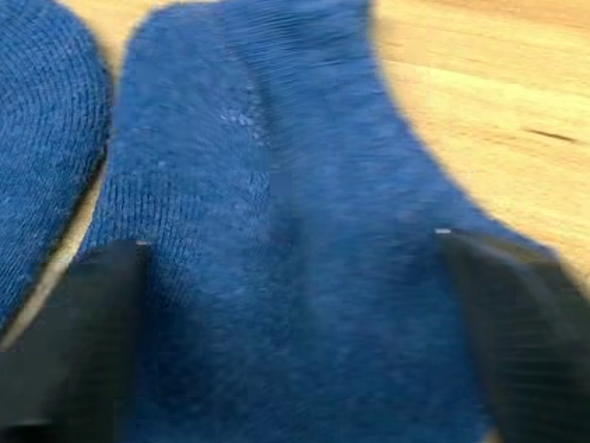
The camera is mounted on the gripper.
camera-to-point (439,298) distance (m):
0.101
estimated depth of the blue sock seen at (283,278) (m):
0.102
direct distance the blue sock seen at (283,278)–point (439,298) (m):
0.028
farther from camera (point (32,302) vs point (491,102)):
point (491,102)
direct distance point (185,424)–point (491,102) (m):
0.102
